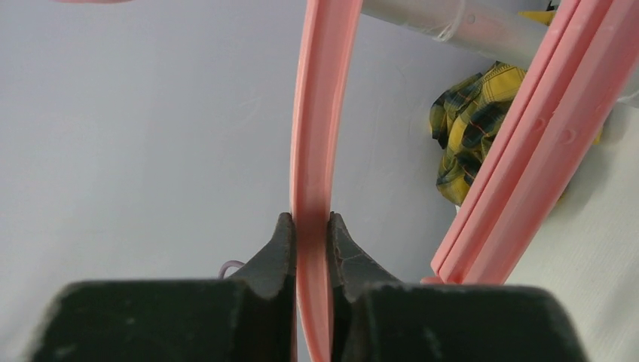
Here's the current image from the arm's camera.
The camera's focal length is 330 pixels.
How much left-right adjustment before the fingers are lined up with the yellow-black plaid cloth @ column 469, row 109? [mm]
right by 233 mm
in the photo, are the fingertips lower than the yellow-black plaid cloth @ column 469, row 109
yes
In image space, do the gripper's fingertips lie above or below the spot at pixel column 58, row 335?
above
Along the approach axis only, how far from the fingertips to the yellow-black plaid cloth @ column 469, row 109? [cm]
31.9 cm
